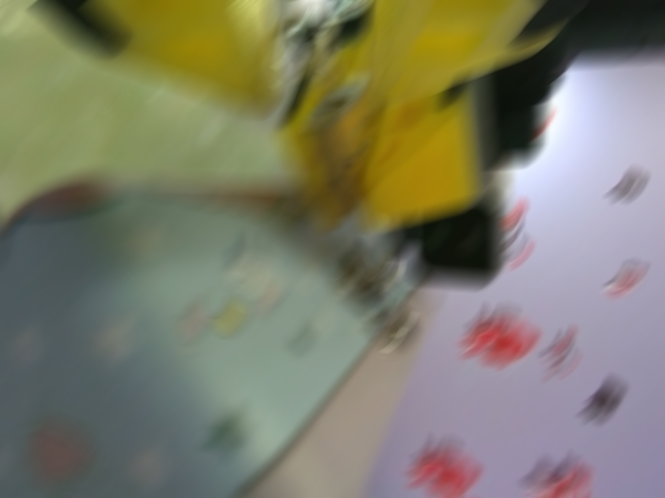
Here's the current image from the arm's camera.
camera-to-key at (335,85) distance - 121 mm
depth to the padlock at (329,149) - 103 mm
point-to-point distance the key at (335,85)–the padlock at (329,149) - 30 mm
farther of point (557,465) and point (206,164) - Point (557,465)
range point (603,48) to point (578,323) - 647 mm
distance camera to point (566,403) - 710 mm
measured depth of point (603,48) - 187 mm
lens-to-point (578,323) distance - 708 mm
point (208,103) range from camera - 247 mm
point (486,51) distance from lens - 67 mm
